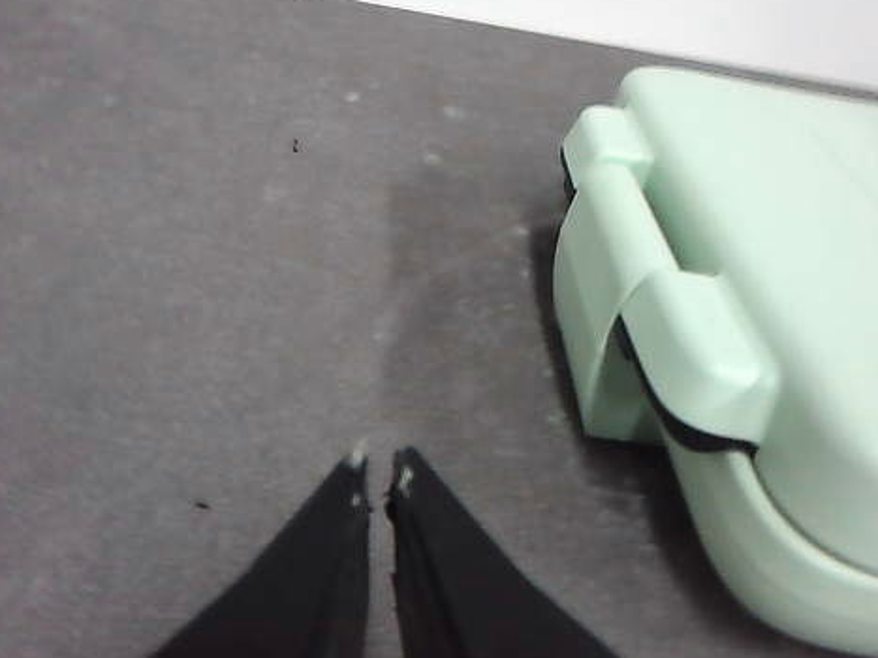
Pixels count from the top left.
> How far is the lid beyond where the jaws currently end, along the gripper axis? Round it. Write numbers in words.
Ten centimetres.
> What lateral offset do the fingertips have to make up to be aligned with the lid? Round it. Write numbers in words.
Eleven centimetres to the right.
